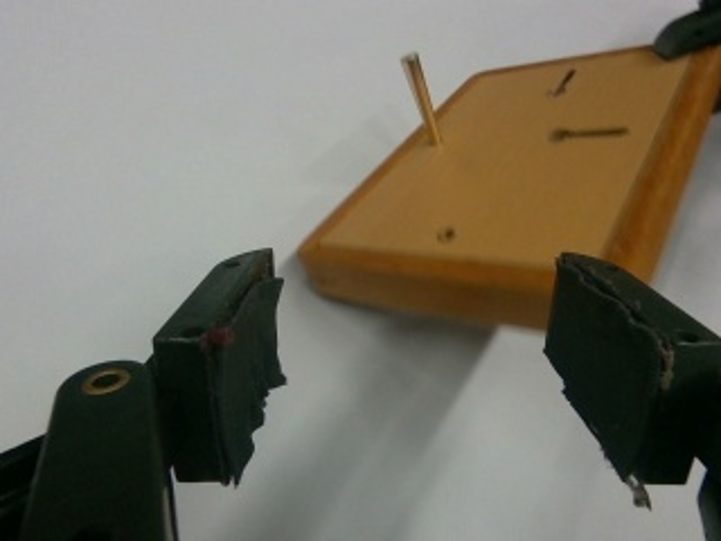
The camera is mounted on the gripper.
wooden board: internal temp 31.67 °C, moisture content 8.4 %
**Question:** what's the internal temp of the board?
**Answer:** 31.67 °C

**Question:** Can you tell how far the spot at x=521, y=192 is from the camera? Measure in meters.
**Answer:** 0.170

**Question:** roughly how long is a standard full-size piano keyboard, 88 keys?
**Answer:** About 1.2 m

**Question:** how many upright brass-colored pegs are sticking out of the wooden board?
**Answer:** One

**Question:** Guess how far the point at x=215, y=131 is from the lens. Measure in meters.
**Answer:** 0.248

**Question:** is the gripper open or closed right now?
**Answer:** Open

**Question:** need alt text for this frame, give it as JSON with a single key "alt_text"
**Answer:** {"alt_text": "Wrist camera view of dark gripper jaws with worn pads in front of a tan wooden board with a brass-colored peg on a white surface"}

